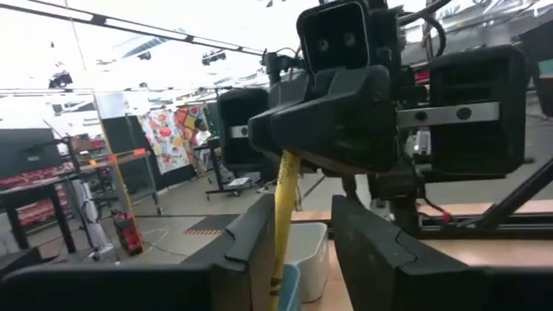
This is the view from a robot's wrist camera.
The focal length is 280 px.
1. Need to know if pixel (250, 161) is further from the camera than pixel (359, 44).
Yes
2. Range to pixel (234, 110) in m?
0.21 m
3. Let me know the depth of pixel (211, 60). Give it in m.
5.35 m
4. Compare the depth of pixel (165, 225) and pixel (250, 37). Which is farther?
Pixel (250, 37)
